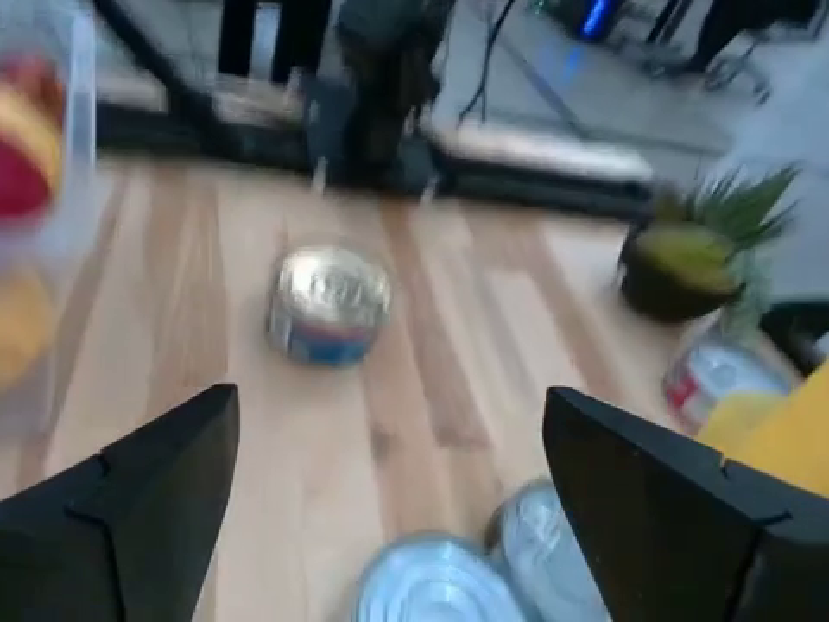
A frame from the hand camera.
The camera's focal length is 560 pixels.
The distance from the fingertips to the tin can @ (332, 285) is two hundred seventy millimetres.
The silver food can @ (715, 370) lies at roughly four hundred fifteen millimetres from the camera.
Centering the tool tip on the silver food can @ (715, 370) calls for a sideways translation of two hundred seventy millimetres to the right.
